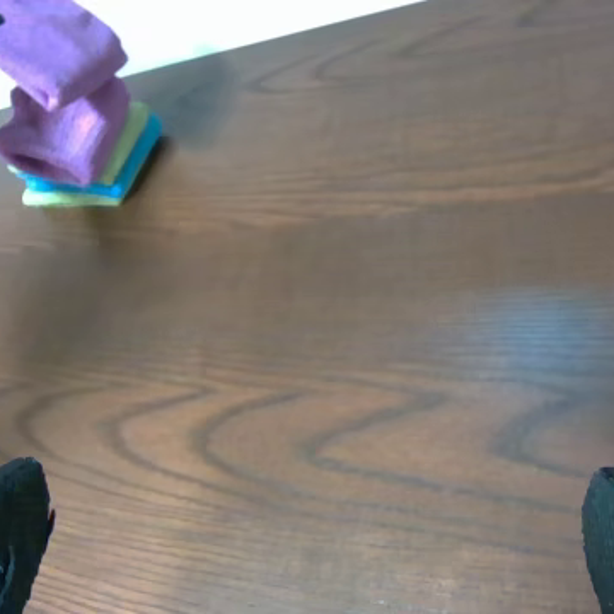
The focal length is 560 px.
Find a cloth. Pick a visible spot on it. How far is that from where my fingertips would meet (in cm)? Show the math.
Where the fingertips would meet: pixel (309, 507), depth ~ 9.5 cm
Cloth: pixel (55, 144), depth ~ 61.0 cm
Forward = object depth - fingertip depth = 61.0 - 9.5 = 51.5 cm
Right of the fingertips ~ -28.2 cm
Down from the fingertips ~ -21.2 cm
Straight-line distance = sqrt(forward**2 + right**2 + down**2) = sqrt(51.5**2 + (-28.2)**2 + (-21.2)**2) = 62.4 cm
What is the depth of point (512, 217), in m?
0.456
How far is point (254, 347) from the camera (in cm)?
47.9
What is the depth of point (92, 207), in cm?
69.5
